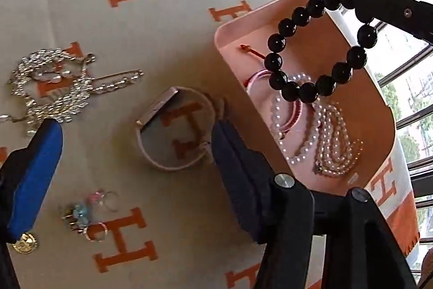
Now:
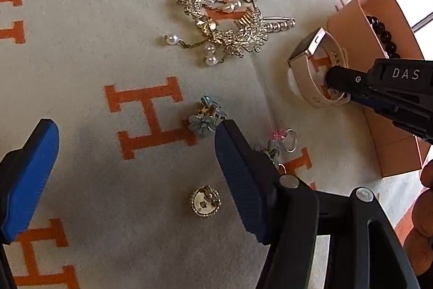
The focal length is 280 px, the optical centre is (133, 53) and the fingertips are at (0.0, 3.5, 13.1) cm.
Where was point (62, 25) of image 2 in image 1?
out of view
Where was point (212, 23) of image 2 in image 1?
[32, 99]
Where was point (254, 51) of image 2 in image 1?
[69, 119]
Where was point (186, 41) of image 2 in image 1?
[16, 116]
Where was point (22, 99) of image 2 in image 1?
out of view
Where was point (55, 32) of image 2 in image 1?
out of view
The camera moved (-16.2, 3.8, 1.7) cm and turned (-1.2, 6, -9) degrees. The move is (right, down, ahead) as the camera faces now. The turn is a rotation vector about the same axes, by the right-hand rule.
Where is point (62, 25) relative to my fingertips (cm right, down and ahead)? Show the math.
Match in image 1: out of view, so can't triangulate
Estimated depth ≈ 17.4 cm
Right of the camera = (x - centre x) * depth / focal length = (62 - 133) * 17.4 / 280 = -4.4 cm
Down from the camera = (y - centre y) * depth / focal length = (25 - 53) * 17.4 / 280 = -1.7 cm
From the fingertips = (right, down, depth) - fingertips = (-4.4, -1.7, 17.4) - (0.0, 3.5, 13.1) = (-4.4, -5.2, 4.3) cm
Between the fingers? no
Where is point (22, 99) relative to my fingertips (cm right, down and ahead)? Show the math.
Match in image 1: out of view, so can't triangulate
Estimated depth ≈ 15.0 cm
Right of the camera ≈ -6.3 cm
Down from the camera ≈ 2.6 cm
From the fingertips = (right, down, depth) - fingertips = (-6.3, 2.6, 15.0) - (0.0, 3.5, 13.1) = (-6.3, -0.9, 1.9) cm
Between the fingers? no
